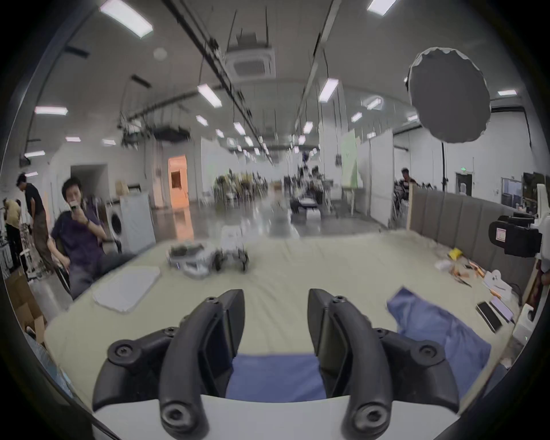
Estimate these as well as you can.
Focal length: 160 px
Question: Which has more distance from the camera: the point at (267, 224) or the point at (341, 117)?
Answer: The point at (341, 117)

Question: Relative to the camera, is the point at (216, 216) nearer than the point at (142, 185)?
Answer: Yes

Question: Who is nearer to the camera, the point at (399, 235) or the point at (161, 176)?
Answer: The point at (399, 235)

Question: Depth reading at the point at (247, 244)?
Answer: 1.00m

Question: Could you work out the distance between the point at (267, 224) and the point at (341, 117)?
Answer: 5.09m

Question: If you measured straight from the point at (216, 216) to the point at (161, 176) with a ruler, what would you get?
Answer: 4.27m

